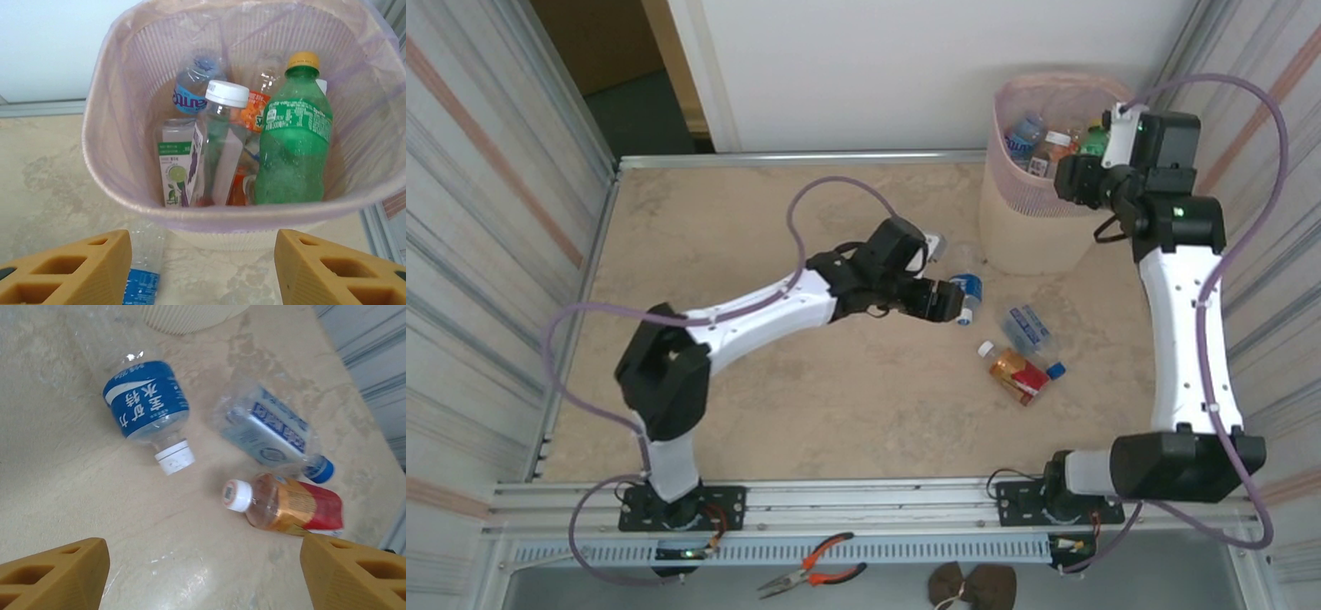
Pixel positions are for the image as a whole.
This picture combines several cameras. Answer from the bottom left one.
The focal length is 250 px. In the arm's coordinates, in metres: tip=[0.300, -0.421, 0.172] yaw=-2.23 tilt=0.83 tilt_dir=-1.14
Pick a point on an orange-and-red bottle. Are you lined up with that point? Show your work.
Orange-and-red bottle: pixel (288, 507)
Going straight down, the gripper lands at: (127, 531)
Gap right in the image ≈ 0.138 m
Gap up in the image ≈ 0.023 m
Image right, in the arm's axes = (cos(yaw), sin(yaw)) = (cos(-2.23), sin(-2.23)) = (-0.612, -0.790)
Image up, in the arm's axes = (-sin(yaw), cos(yaw)) = (0.790, -0.612)
Move = gap right × image right + gap up × image up = 0.138 × (-0.612, -0.790) + 0.023 × (0.790, -0.612) = (-0.066, -0.123) m
Target = tip + move = (0.300, -0.421) + (-0.066, -0.123) = (0.234, -0.544) m
Distance to move = √((-0.066)² + (-0.123)²) = 0.140 m
Lined up (within 0.02 m)? 0.140 ≥ 0.02, so no
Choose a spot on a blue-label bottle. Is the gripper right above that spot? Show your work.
Blue-label bottle: pixel (147, 400)
Going straight down, the gripper lands at: (127, 531)
Gap right in the image ≈ -0.005 m (measured in the arm's xy plane; from this camera angle, the point appears right of the landing spot)
Gap up in the image ≈ 0.098 m
Image right, in the arm's axes = (cos(yaw), sin(yaw)) = (cos(-2.23), sin(-2.23)) = (-0.612, -0.790)
Image up, in the arm's axes = (-sin(yaw), cos(yaw)) = (0.790, -0.612)
Move = gap right × image right + gap up × image up = -0.005 × (-0.612, -0.790) + 0.098 × (0.790, -0.612) = (0.080, -0.056) m
Target = tip + move = (0.300, -0.421) + (0.080, -0.056) = (0.380, -0.477) m
Distance to move = √(0.080² + (-0.056)²) = 0.098 m
Lined up (within 0.02 m)? 0.098 ≥ 0.02, so no
